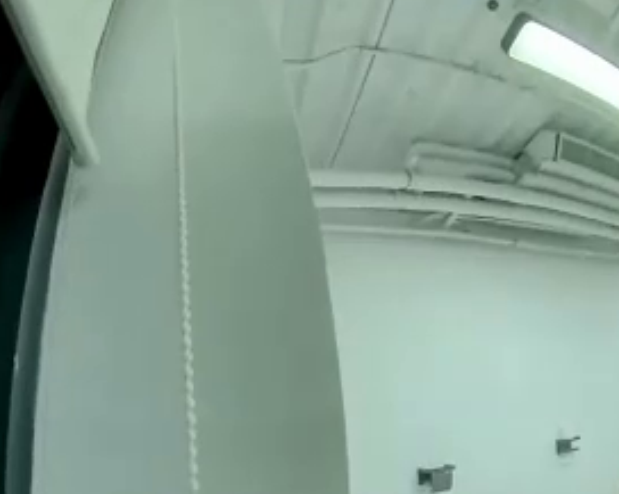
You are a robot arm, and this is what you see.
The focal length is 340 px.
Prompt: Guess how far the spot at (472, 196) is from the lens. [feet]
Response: 6.9 ft.

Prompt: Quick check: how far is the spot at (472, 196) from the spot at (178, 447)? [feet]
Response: 7.3 ft.

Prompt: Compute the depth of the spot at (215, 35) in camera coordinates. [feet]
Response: 1.4 ft.

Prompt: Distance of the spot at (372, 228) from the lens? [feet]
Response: 7.2 ft.

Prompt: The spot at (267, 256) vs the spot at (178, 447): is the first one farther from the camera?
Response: Yes.

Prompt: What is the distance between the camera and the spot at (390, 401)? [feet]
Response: 5.7 ft.

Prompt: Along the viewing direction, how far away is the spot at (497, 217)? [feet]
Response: 7.5 ft.

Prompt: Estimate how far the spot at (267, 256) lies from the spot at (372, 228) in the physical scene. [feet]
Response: 6.4 ft.

